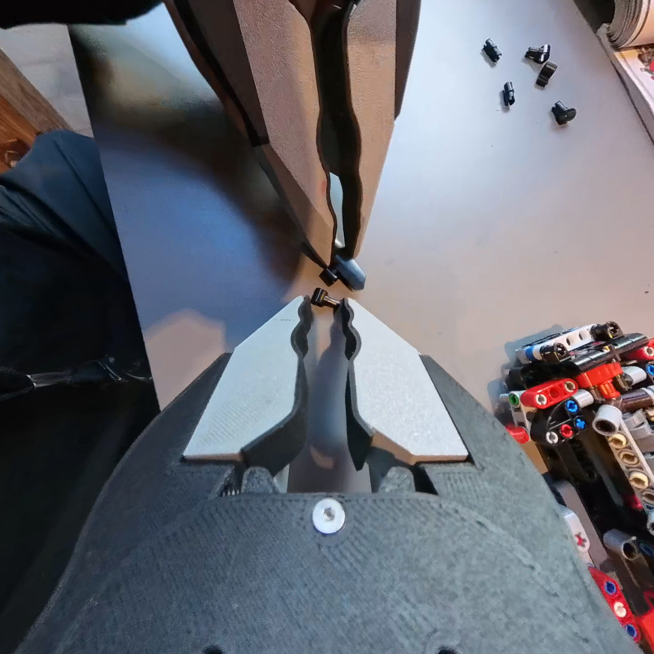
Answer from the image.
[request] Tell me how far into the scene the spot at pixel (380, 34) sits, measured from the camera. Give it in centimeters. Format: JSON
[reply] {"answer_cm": 10.7}
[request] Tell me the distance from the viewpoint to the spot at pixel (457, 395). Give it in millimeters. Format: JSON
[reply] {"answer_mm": 80}
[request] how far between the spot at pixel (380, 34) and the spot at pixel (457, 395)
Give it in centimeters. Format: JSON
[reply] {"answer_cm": 13.8}
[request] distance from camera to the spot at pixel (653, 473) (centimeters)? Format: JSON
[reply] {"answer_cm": 11.6}
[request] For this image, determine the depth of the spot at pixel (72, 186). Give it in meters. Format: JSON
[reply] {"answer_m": 0.273}
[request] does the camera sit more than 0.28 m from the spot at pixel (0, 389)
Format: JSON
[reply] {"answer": false}
